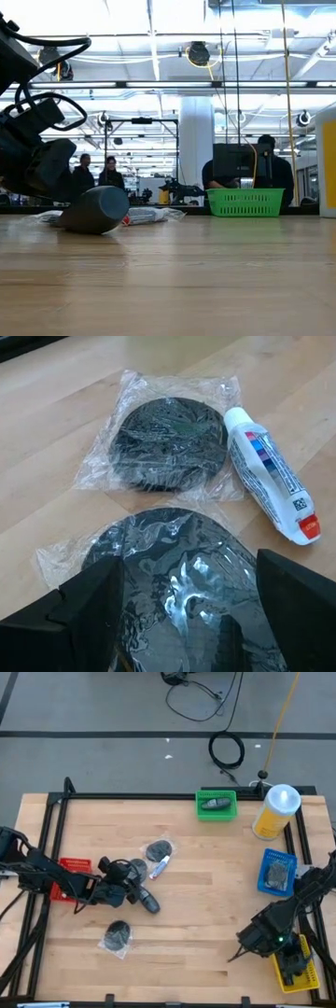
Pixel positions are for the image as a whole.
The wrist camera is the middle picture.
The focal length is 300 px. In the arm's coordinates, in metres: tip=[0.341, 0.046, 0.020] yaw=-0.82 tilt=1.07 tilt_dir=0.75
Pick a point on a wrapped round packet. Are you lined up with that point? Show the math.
Wrapped round packet: at (180, 580)
Where the gripper would land if lowered straight down: (184, 585)
Offset right in the picture ≈ -0.002 m
Offset up in the picture ≈ 0.003 m
Picture right, in the arm's axes = (cos(yaw), sin(yaw)) = (cos(-0.82), sin(-0.82)) = (0.682, -0.731)
Picture up, in the arm's axes = (-sin(yaw), cos(yaw)) = (0.731, 0.682)
Move = offset right · picture right + offset up · picture up = -0.002 · (0.682, -0.731) + 0.003 · (0.731, 0.682) = (0.001, 0.004) m
Target = tip + move = (0.341, 0.046) + (0.001, 0.004) = (0.342, 0.050) m
Distance to move = √(0.001² + 0.004²) = 0.004 m
Lined up (within 0.02 m)? 0.004 < 0.02, so yes
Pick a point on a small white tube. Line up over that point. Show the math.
Small white tube: at (269, 476)
Where the gripper would land if lowered straight down: (184, 585)
Offset right in the picture ≈ 0.042 m
Offset up in the picture ≈ 0.050 m
Picture right, in the arm's axes = (cos(yaw), sin(yaw)) = (cos(-0.82), sin(-0.82)) = (0.682, -0.731)
Picture up, in the arm's axes = (-sin(yaw), cos(yaw)) = (0.731, 0.682)
Move = offset right · picture right + offset up · picture up = 0.042 · (0.682, -0.731) + 0.050 · (0.731, 0.682) = (0.065, 0.003) m
Target = tip + move = (0.341, 0.046) + (0.065, 0.003) = (0.406, 0.049) m
Distance to move = √(0.065² + 0.003²) = 0.065 m
Lined up before moving (within 0.02 m)? 0.065 ≥ 0.02, so no
